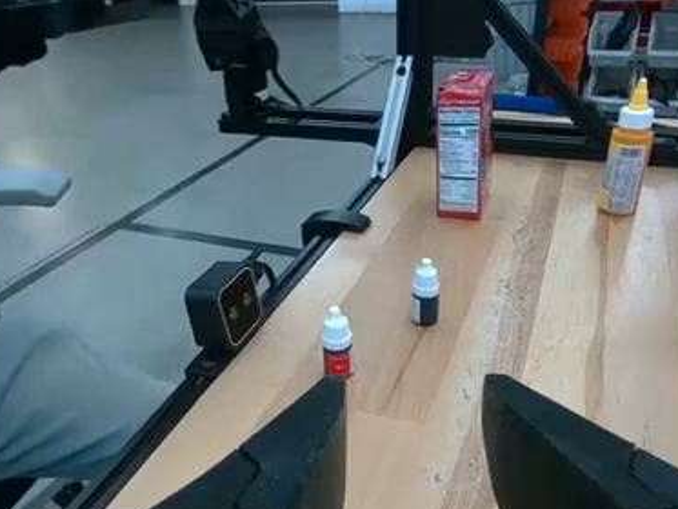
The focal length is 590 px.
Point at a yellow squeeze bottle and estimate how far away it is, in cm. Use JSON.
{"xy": [633, 137], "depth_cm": 51.2}
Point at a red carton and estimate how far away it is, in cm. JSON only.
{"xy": [468, 88], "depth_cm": 50.2}
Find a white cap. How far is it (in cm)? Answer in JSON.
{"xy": [339, 333], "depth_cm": 35.7}
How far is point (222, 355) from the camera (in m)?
0.392
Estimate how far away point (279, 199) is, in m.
2.743
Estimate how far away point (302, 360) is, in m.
0.391
